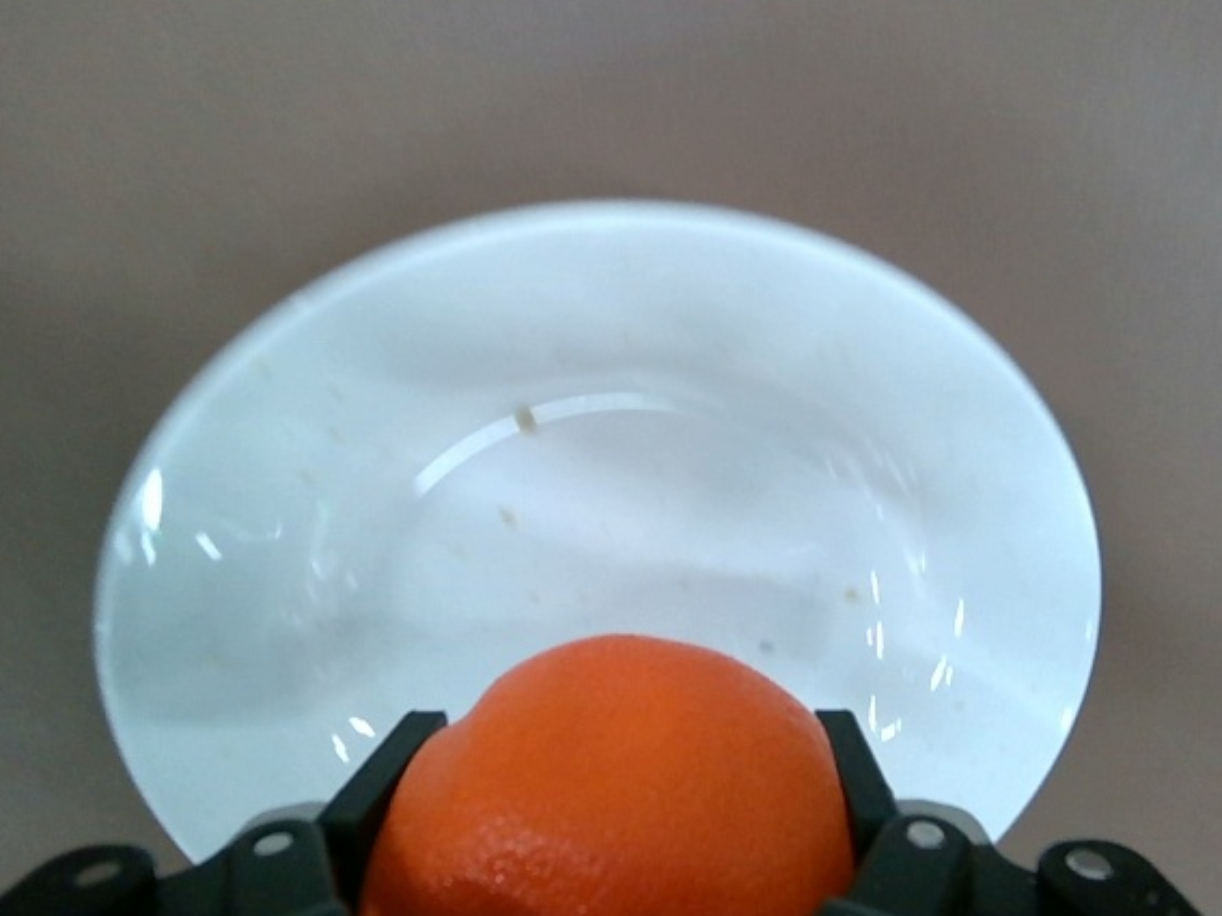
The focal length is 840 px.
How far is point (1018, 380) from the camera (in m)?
0.18
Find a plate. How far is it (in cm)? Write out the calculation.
Position in the image: (537, 427)
Opposite edges: (107, 538), (1090, 509)
Size in pixels = sqrt((1090 - 107)^2 + (538 - 509)^2) = 983 px
Physical size ≈ 21.7 cm
Depth = focal length * physical size / size in pixels = 840 * 21.7 / 983 = 18.5 cm
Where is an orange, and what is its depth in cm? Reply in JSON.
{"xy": [634, 785], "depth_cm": 10.7}
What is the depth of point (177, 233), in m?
0.17
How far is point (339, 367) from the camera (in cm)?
16.9
